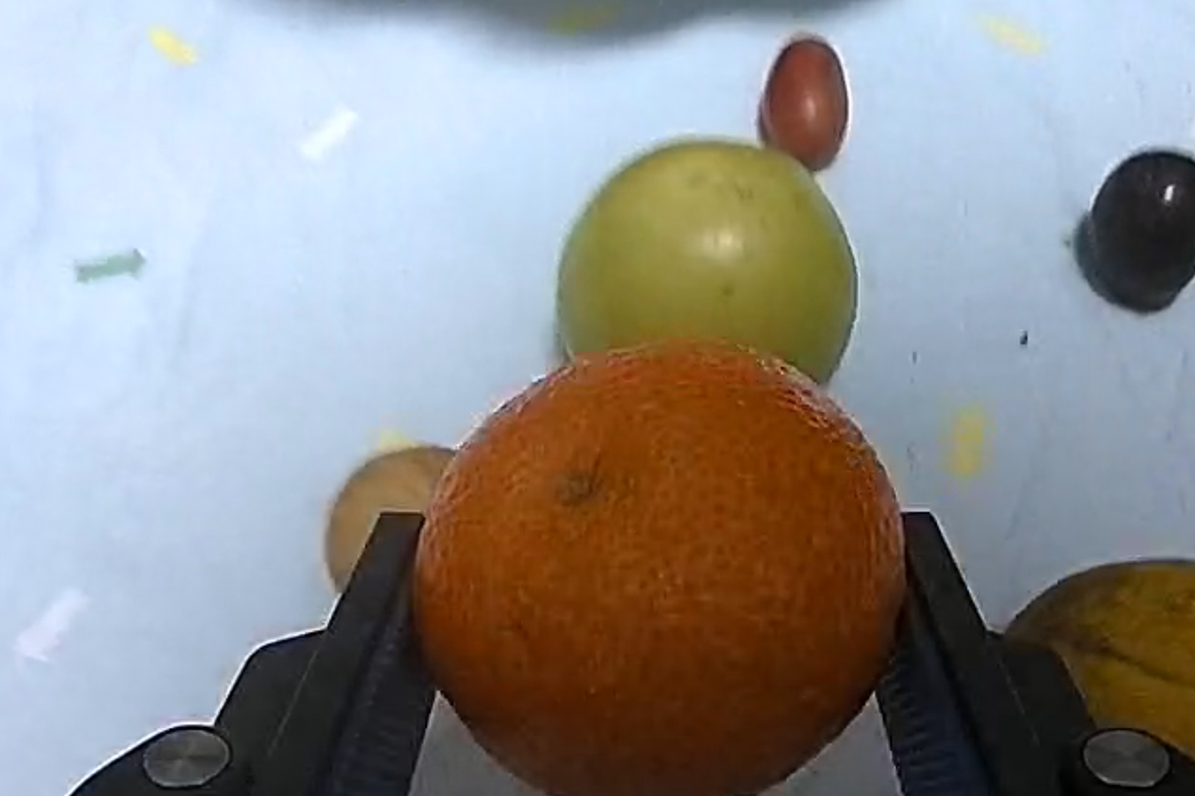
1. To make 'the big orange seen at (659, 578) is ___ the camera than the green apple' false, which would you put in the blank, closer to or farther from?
Farther from
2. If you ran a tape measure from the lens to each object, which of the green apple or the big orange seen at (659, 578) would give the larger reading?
The green apple
